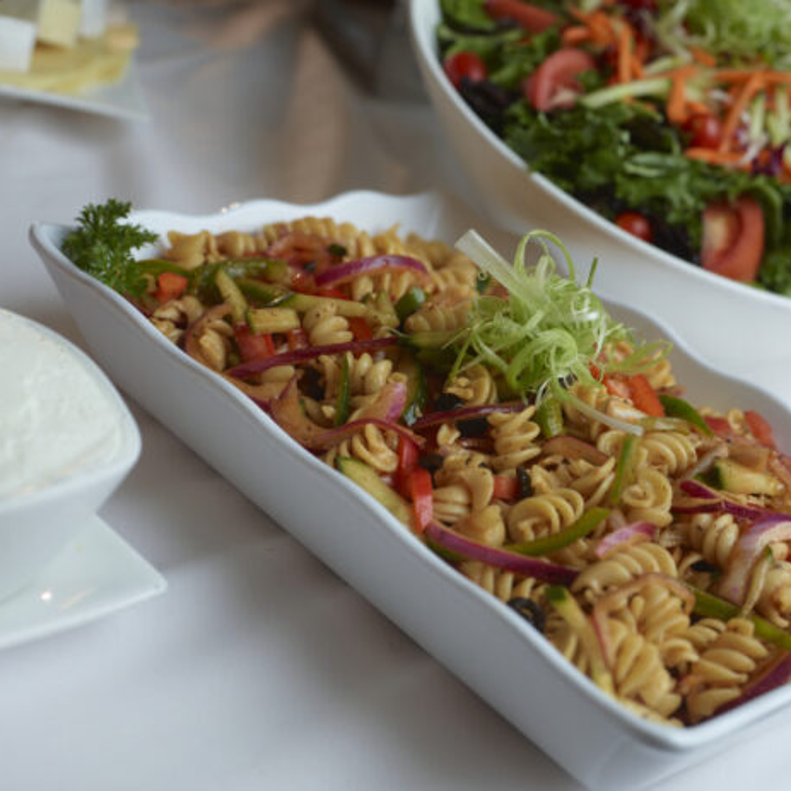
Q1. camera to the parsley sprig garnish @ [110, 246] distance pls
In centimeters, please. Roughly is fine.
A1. Roughly 79 cm.

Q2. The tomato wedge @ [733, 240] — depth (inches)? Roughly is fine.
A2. Approximately 40 in.

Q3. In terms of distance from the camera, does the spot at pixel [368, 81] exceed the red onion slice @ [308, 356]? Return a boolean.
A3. True

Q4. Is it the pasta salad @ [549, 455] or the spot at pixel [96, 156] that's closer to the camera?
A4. Pretty sure it's the pasta salad @ [549, 455].

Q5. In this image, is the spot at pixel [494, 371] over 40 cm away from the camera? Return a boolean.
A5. True

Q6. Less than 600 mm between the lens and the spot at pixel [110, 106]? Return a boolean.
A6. False

